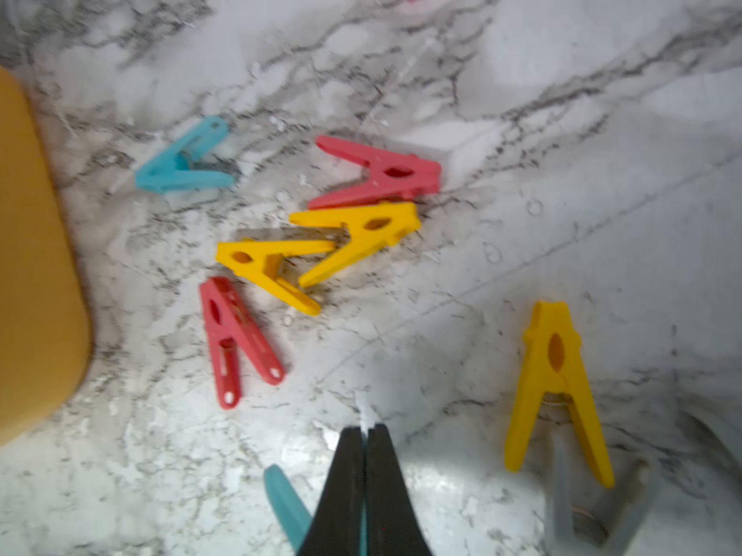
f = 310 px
Q1. Give the lateral move that would center the gripper on the grey clothespin at 623,504. Reply in plain English.
A1. It's 8.5cm to the right.

Q2. Side offset from my fingertips to the yellow clothespin at 552,371? Reply in plain English.
A2. 6.1cm to the right, roughly.

Q3. From the wrist camera's point of view, how high or low is the grey clothespin at 623,504 relative to the gripper's aim? Reply in plain English.
A3. A correction of 2.3cm down.

Q4. Looking through the gripper camera, what's the vertical distance between the gripper's aim line and the yellow clothespin at 552,371? Reply in plain English.
A4. Around 1.5cm up, I think.

Q5. I need the approach-axis distance from the fingertips to the yellow clothespin at 552,371. Reply in plain English.
A5. That'd be 1.4cm.

